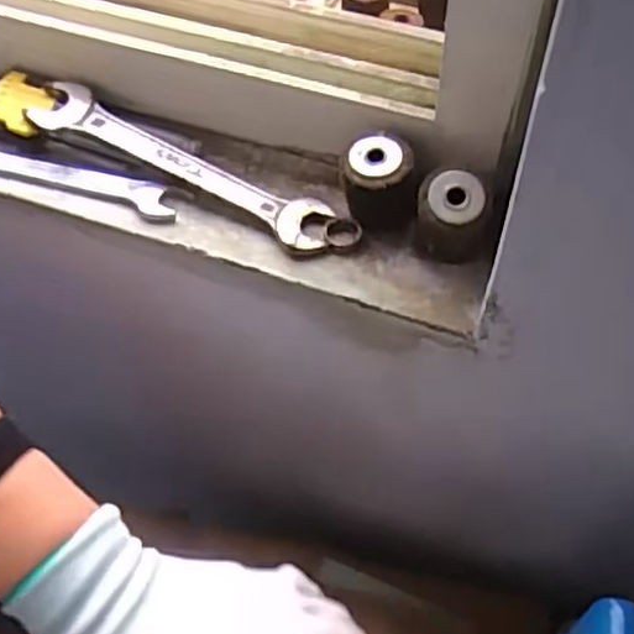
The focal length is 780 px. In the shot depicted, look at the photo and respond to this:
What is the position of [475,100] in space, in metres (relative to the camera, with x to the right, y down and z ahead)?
(0.080, -0.109, 0.382)

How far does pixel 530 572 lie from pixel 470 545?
4.7cm

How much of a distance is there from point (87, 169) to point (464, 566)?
38.0 cm

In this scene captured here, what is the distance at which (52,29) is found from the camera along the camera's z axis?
468 mm

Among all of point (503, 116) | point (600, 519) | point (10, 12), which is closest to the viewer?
point (503, 116)

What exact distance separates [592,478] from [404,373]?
0.503 ft

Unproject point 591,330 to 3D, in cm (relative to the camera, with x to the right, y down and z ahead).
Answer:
(17.5, 0.9, 48.3)

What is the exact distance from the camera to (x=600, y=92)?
14.83 inches

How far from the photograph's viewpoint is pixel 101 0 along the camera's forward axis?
1.578 ft

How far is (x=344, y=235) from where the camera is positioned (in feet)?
1.415

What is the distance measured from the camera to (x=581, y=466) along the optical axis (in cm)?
51.9

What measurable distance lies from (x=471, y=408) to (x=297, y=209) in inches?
7.19

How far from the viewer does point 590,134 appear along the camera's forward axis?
39.7 cm

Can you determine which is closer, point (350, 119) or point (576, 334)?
point (350, 119)

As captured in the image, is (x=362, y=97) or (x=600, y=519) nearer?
(x=362, y=97)

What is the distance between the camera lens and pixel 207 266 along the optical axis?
0.438m

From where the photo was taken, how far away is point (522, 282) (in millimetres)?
464

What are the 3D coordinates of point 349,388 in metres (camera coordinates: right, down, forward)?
(0.022, 0.047, 0.516)

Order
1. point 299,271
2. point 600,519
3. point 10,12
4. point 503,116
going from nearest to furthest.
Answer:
point 503,116
point 299,271
point 10,12
point 600,519

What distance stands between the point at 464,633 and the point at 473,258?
0.307 metres

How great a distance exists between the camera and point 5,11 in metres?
0.476

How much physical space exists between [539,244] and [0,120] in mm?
328
